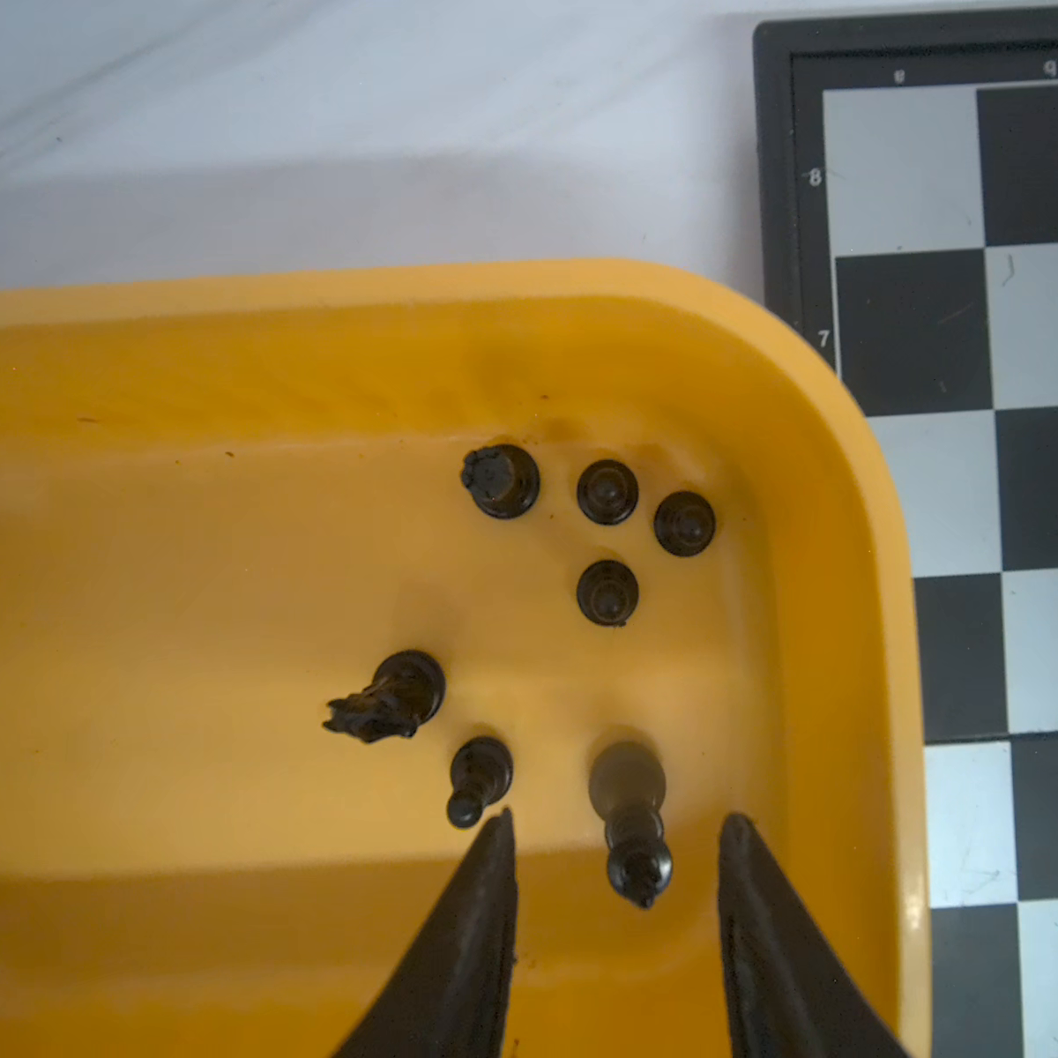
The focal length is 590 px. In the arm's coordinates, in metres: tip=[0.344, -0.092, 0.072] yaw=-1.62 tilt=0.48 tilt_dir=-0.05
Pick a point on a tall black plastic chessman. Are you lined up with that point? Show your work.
Tall black plastic chessman: at (627, 798)
Where the gripper would land: (612, 729)
Offset right in the picture ≈ 0.004 m
Offset up in the picture ≈ -0.011 m
Picture right, in the arm's axes = (cos(yaw), sin(yaw)) = (cos(-1.62), sin(-1.62)) = (-0.049, -0.999)
Picture up, in the arm's axes = (-sin(yaw), cos(yaw)) = (0.999, -0.049)
Move = offset right * picture right + offset up * picture up = 0.004 * (-0.049, -0.999) + (-0.011) * (0.999, -0.049) = (-0.011, -0.003) m
Goal = tip + move = (0.344, -0.092) + (-0.011, -0.003) = (0.333, -0.095) m
Distance to move = sqrt((-0.011)^2 + (-0.003)^2) = 0.011 m
Lined up (within 0.02 m)? 0.011 < 0.02, so yes
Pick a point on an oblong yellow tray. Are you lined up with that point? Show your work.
Oblong yellow tray: at (329, 310)
Where the gripper would land: (612, 729)
Offset right in the picture ≈ -0.045 m
Offset up in the picture ≈ 0.081 m
Picture right, in the arm's axes = (cos(yaw), sin(yaw)) = (cos(-1.62), sin(-1.62)) = (-0.049, -0.999)
Picture up, in the arm's axes = (-sin(yaw), cos(yaw)) = (0.999, -0.049)
Move = offset right * picture right + offset up * picture up = -0.045 * (-0.049, -0.999) + 0.081 * (0.999, -0.049) = (0.083, 0.041) m
Goal = tip + move = (0.344, -0.092) + (0.083, 0.041) = (0.427, -0.051) m
Distance to move = sqrt(0.083^2 + 0.041^2) = 0.093 m
Lined up (within 0.02 m)? 0.093 >= 0.02, so no
